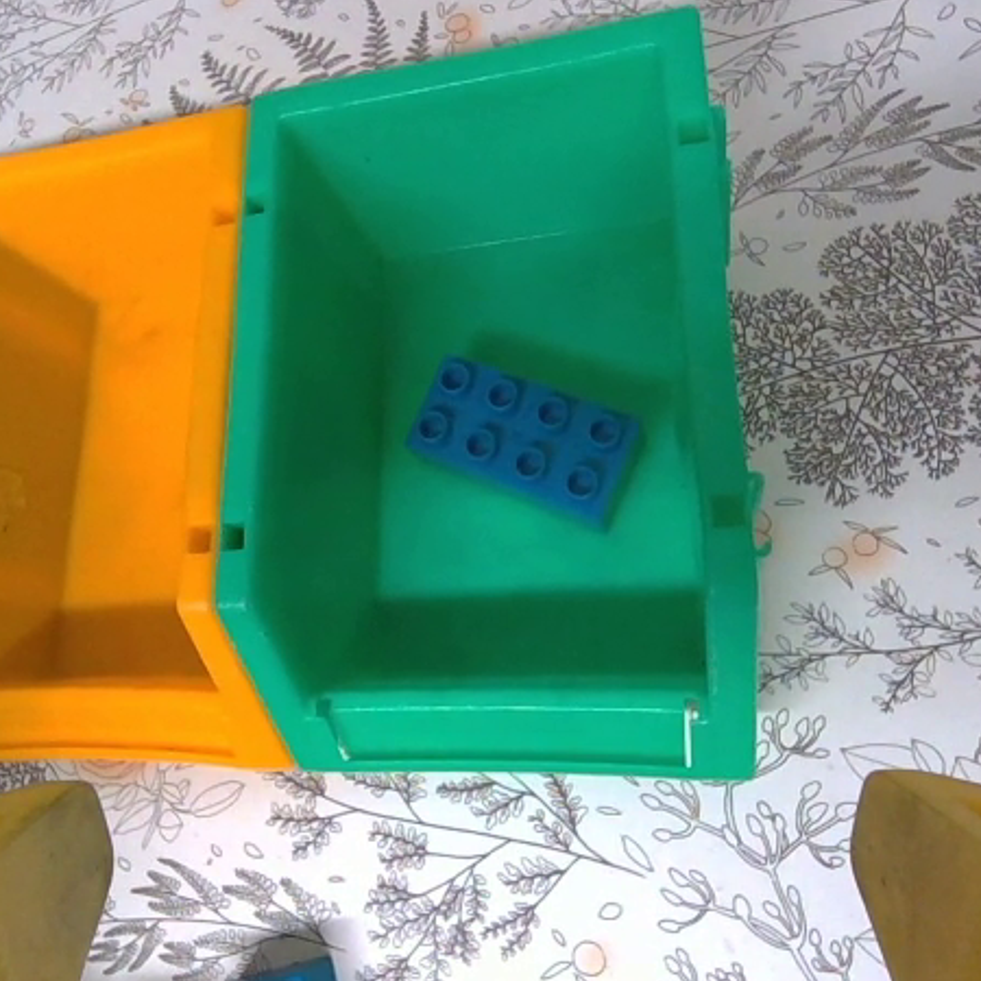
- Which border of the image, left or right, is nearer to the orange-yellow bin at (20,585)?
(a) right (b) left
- b
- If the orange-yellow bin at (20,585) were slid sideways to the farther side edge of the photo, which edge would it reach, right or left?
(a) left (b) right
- b
